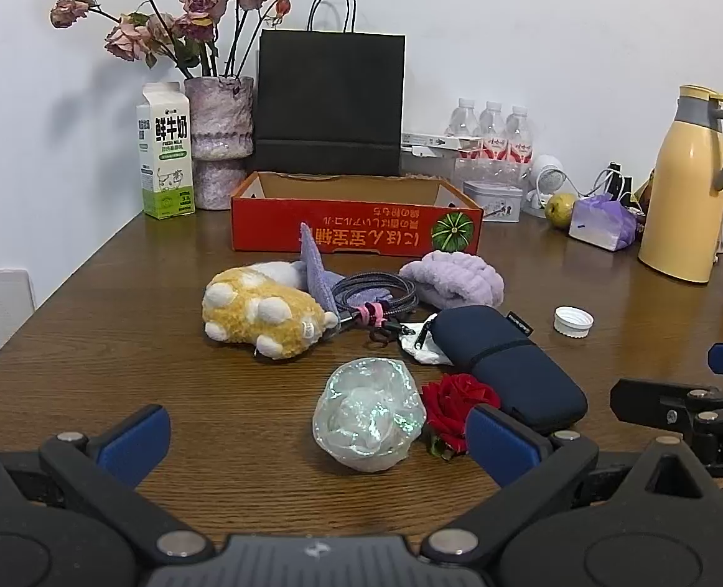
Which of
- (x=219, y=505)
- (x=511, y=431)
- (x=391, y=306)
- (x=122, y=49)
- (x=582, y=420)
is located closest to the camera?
(x=511, y=431)

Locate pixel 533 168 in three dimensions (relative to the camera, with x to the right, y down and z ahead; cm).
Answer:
(36.6, -26.0, 90.8)

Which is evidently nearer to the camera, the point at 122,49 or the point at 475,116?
the point at 122,49

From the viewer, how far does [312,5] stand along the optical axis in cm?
76.7

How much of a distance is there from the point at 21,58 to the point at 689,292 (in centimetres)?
131.5

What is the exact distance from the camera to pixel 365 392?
23.8 cm

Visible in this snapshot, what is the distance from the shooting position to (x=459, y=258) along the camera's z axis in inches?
17.72

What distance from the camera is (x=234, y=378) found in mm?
329

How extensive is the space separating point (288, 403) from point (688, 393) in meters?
0.244

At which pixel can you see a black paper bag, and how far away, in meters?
(331, 104), 0.750 meters

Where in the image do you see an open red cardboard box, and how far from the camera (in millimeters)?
(356,228), 584 millimeters

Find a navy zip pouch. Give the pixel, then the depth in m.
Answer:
(508, 371), 0.309 m

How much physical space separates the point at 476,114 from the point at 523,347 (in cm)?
70.5

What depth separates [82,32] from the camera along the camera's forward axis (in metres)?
0.705

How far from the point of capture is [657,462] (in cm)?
7.9

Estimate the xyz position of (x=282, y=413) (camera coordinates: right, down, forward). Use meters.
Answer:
(-0.051, 0.080, 0.298)

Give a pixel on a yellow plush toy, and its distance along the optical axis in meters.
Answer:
(262, 315), 0.329 meters

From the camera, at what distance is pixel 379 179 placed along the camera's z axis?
783mm

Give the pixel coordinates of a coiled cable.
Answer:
[374, 293]

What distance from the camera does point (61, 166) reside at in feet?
2.647

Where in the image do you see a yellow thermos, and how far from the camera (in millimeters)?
[689,184], 577 millimeters

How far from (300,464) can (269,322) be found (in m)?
0.112

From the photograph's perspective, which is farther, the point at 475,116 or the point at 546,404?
the point at 475,116
